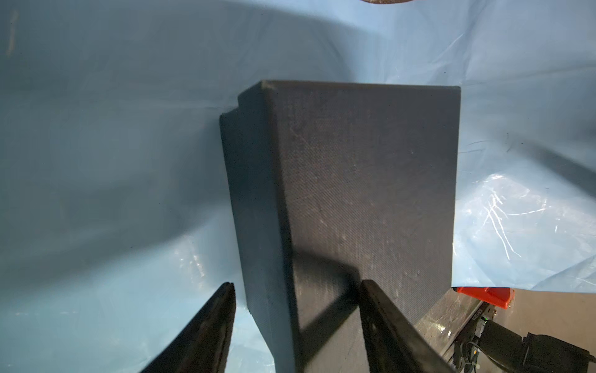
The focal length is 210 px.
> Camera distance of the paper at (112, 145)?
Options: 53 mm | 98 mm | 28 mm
98 mm
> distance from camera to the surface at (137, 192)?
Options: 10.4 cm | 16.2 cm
10.4 cm
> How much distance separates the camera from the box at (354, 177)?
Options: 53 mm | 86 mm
86 mm
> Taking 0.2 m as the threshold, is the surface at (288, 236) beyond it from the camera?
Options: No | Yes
No
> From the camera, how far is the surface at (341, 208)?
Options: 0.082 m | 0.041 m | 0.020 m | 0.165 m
0.082 m
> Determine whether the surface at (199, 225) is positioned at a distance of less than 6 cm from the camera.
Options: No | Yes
No
